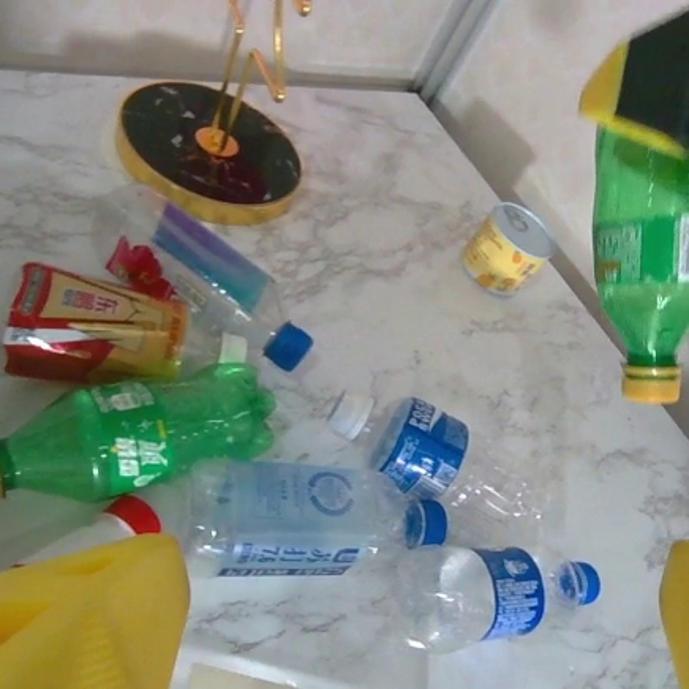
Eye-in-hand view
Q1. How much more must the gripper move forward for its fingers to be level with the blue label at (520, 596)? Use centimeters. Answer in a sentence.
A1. Along the tool axis, the blue label at (520, 596) sits beyond the tool tip by 19.7 cm.

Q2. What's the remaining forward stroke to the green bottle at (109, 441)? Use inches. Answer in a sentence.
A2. Ignoring sideways offset, the green bottle at (109, 441) is ahead of the fingertips along the tool axis by 7.1 in.

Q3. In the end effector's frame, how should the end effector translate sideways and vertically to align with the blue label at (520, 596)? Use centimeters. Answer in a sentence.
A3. The alignment correction needed for the blue label at (520, 596) in the tool frame is 5.9 cm right and 23.2 cm down.

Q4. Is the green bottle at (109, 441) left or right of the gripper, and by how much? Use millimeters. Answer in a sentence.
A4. Lining my fingers up with the green bottle at (109, 441) takes a sideways move of 159 mm left.

